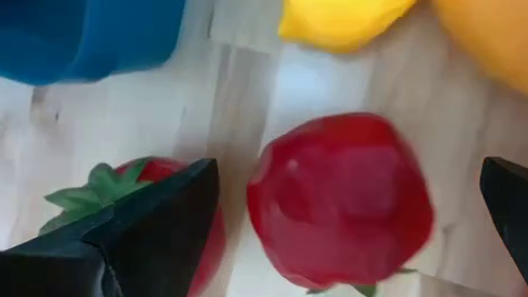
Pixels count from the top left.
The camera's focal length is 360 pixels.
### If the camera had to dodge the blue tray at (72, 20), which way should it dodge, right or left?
right

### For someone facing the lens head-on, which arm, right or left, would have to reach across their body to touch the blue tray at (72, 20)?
left

